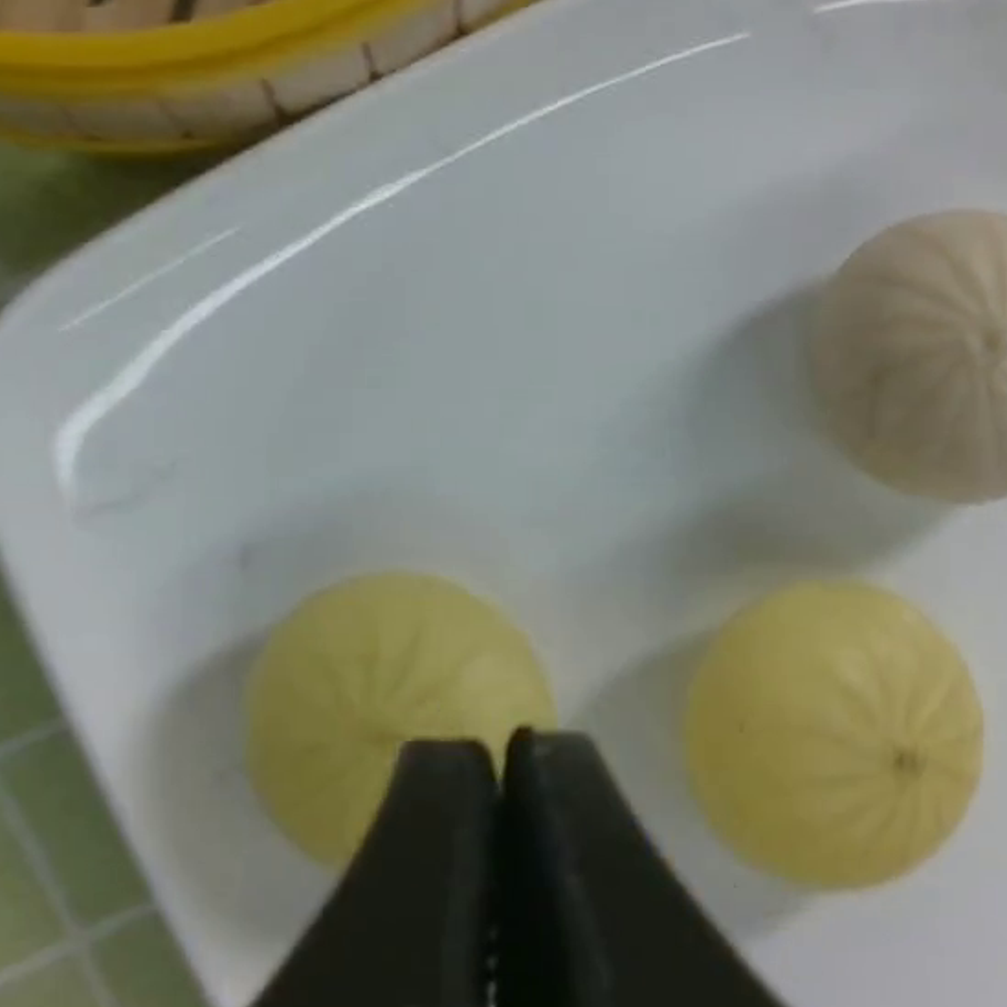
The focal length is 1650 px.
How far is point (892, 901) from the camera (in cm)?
31.8
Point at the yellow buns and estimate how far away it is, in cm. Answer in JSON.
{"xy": [384, 688], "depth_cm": 28.4}
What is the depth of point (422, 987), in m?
0.082
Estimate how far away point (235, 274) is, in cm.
31.1
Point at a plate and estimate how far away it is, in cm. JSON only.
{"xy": [521, 347], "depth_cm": 31.9}
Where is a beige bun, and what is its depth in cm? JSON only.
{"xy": [963, 353], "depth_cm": 27.8}
